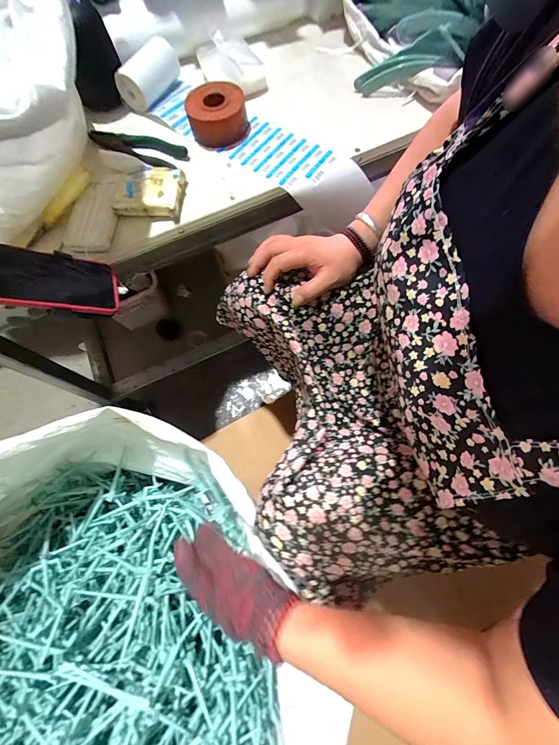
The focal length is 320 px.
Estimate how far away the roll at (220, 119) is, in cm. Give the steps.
Endpoints: (217, 81), (216, 149)
True span ≈ 11.7 cm
Apparent span = sqrt((217 - 216)^2 + (149 - 81)^2) = 68 px
Depth = focal length * true span / apparent span = 320 * 11.7 / 68 = 55.1 cm
